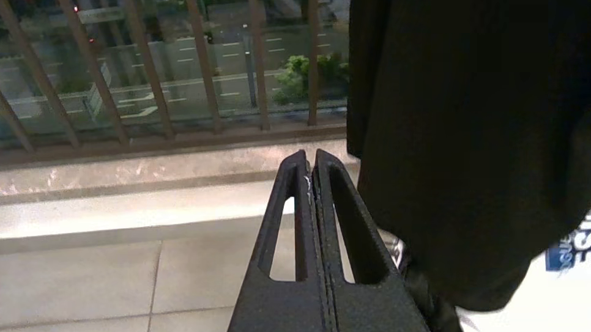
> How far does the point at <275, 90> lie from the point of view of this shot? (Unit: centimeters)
101.3 cm from the camera.
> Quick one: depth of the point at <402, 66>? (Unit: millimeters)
Roughly 410 mm.
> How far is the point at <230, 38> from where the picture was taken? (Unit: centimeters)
89.9 cm from the camera.
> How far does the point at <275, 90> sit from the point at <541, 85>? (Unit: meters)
They're about 0.754 m apart.
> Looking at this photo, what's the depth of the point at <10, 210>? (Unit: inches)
Roughly 41.0 in from the viewpoint.
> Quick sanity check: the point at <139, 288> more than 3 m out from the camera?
No
